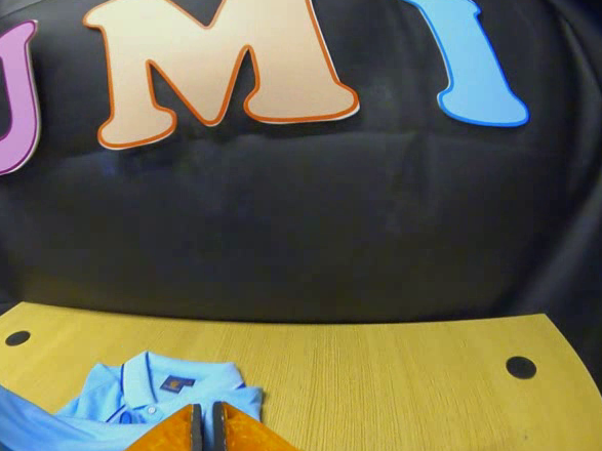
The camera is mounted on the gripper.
(1) does the surface at (350, 347) exceed 8 inches in distance from the camera
Format: JSON
Solution: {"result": true}
(2) does the surface at (26, 145) exceed 6.1 inches in distance from the camera
Format: JSON
Solution: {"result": true}
(3) does the surface at (82, 392) exceed 6.2 inches in distance from the camera
Format: JSON
Solution: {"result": true}
(4) does the surface at (89, 357) exceed 7.9 inches in distance from the camera
Format: JSON
Solution: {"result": true}
